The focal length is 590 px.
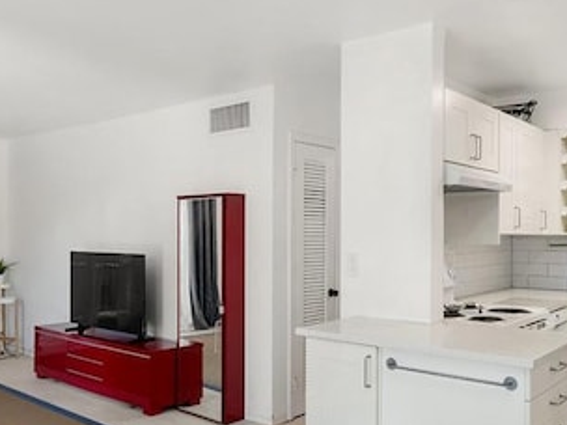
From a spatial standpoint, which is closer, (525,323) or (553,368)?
(553,368)

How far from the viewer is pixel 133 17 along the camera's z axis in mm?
2954

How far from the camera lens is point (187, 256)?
454 cm

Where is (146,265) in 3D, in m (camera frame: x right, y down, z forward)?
(-1.20, 0.47, 5.13)

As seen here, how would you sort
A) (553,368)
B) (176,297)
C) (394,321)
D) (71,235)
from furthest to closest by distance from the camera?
1. (71,235)
2. (176,297)
3. (394,321)
4. (553,368)

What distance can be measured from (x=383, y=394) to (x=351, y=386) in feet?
0.55

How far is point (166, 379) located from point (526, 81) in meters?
3.41

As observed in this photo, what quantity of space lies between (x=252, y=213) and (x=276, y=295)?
0.63m

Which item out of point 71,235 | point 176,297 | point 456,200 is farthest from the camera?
point 71,235

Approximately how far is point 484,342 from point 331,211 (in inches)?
91.6

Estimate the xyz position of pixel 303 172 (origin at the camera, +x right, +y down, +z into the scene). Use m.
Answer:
(0.15, -0.29, 4.41)

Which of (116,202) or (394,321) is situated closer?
(394,321)

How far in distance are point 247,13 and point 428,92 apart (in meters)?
0.96

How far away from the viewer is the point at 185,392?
4.50 meters

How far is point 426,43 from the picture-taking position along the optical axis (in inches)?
116

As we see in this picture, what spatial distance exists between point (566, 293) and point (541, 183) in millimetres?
877

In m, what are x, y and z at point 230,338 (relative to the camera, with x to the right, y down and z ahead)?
(-0.38, 0.92, 4.22)

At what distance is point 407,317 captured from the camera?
2.98m

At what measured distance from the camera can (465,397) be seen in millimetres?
2293

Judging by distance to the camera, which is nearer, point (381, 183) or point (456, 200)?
point (381, 183)

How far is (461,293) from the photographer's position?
166 inches

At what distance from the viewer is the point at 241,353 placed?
170 inches

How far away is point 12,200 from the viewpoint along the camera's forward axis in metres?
6.83
